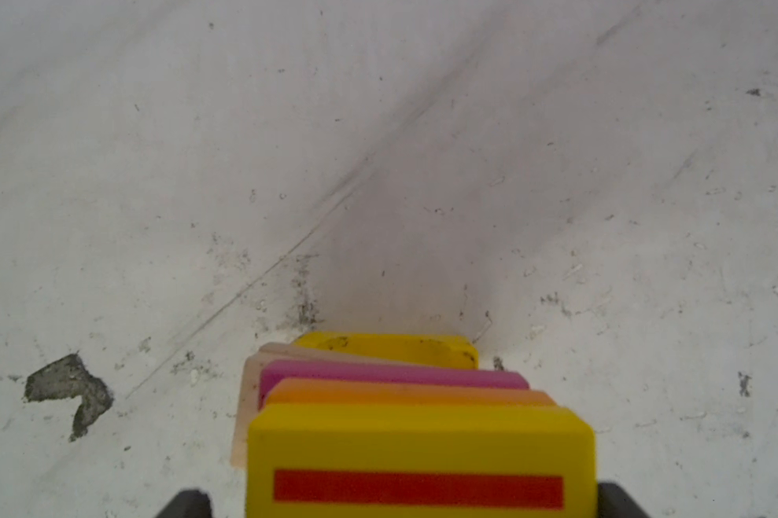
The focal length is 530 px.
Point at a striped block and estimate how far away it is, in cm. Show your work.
Position in the image: (431, 508)
Edges: (247, 505), (595, 510)
Apparent size = √((595 − 247)² + (510 − 505)²) = 348 px
Actual size ≈ 5.5 cm
Depth = focal length × actual size ÷ apparent size = 530 × 5.5 ÷ 348 = 8.4 cm
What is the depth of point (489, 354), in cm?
18.7
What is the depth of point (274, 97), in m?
0.199
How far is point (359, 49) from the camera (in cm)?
20.0
